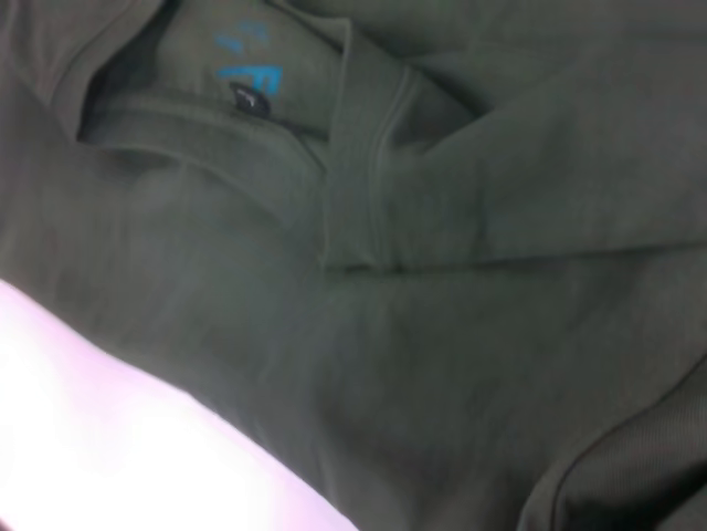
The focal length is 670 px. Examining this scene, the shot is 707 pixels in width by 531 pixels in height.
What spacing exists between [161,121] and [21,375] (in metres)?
0.15

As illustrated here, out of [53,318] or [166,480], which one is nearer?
[166,480]

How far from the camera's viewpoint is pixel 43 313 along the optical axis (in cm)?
35.1

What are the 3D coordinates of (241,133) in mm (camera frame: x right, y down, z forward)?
(-53, -60, 300)

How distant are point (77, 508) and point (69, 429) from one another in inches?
1.48

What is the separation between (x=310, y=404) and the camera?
0.27 m

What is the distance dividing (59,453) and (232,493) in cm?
11.1

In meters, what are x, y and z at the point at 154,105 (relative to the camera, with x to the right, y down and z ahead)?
(-0.100, -0.078, 0.325)

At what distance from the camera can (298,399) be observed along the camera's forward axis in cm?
26.9

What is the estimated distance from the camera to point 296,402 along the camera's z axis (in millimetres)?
269

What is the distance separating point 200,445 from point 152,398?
0.114 feet

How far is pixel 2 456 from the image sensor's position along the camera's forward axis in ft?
1.17

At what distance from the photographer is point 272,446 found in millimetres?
274

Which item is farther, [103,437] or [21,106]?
[21,106]

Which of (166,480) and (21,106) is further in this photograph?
(21,106)

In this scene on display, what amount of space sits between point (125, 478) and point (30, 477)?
70 millimetres

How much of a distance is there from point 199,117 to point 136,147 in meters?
0.04

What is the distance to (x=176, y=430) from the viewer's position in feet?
0.98

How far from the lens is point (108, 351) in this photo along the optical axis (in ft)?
1.06

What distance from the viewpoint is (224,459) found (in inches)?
11.18

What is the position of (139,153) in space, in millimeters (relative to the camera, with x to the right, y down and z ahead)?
(-108, -56, 330)
